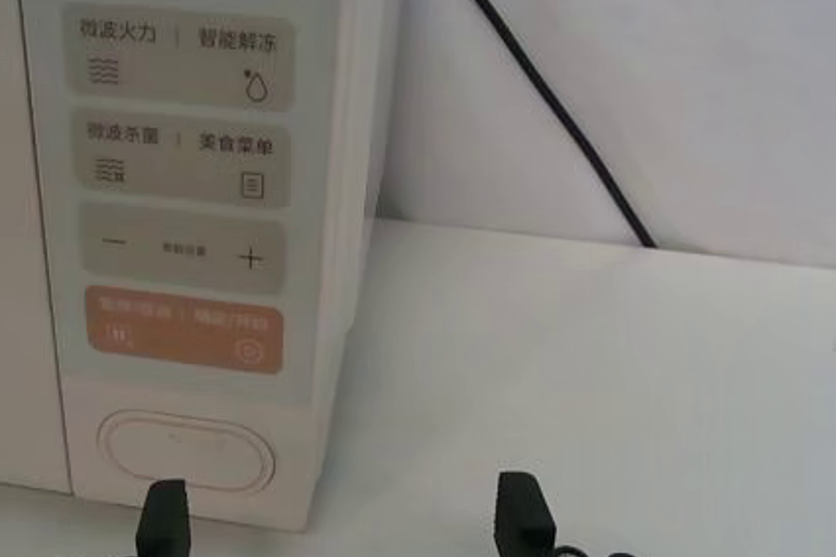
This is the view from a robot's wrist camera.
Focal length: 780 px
The distance from the camera to the button is 9 inches.
The estimated length of the orange key is 2 inches.
